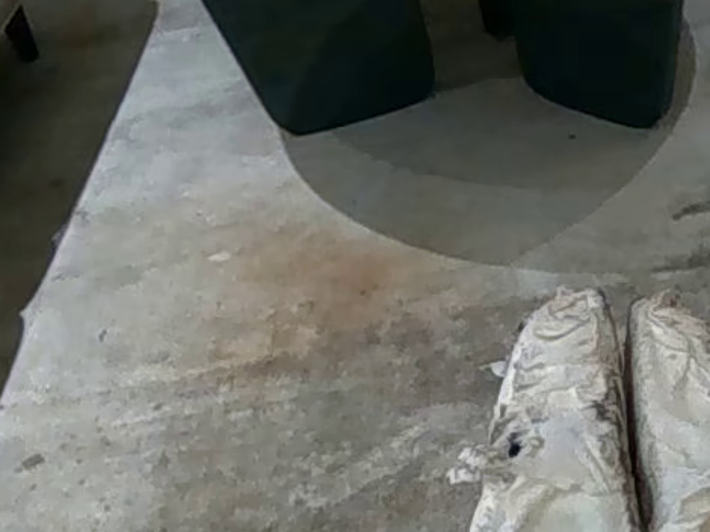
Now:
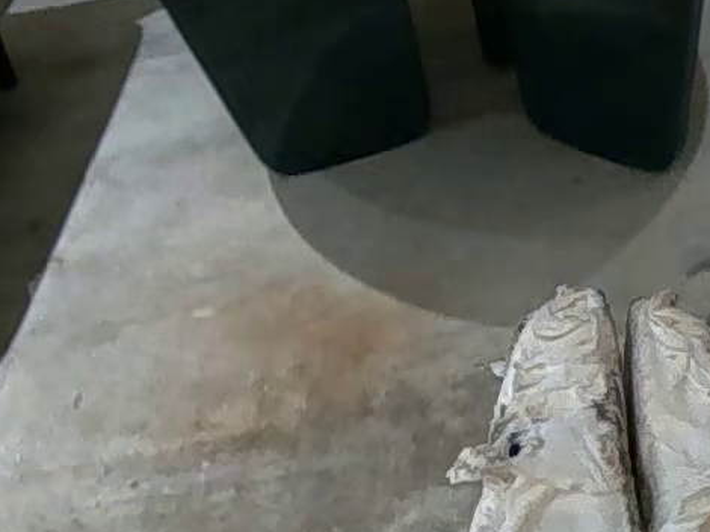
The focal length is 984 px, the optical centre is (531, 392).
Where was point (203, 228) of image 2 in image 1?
[218, 183]
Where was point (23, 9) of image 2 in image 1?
out of view
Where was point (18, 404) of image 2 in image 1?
[47, 338]
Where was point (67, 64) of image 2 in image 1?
[86, 37]
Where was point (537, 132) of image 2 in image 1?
[533, 94]
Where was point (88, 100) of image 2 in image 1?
[107, 70]
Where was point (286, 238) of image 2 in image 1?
[297, 190]
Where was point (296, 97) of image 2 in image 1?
[307, 58]
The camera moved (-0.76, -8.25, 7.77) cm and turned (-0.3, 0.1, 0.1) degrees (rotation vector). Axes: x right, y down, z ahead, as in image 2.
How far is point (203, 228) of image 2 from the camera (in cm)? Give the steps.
In image 1: (218, 183)
Lens distortion: small
Corrected for the turn = (218, 183) rotated by (0.3, -0.1, -0.1) degrees = (215, 178)
Disparity in y = 178 - 228 = -50 px
Pixels from centre = 178 - 392 = -214 px
Depth = (focal length * move down - pixels from centre * move ahead) / disparity = (984 * (-8.25) - (-214) * 7.77) / (-50) = (-8118 - (-1662.78)) / (-50) = -6455.22 / (-50) = 129.1 cm
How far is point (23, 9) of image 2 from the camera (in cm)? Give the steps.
In image 1: out of view, so can't triangulate
Depth ~ 186.0 cm
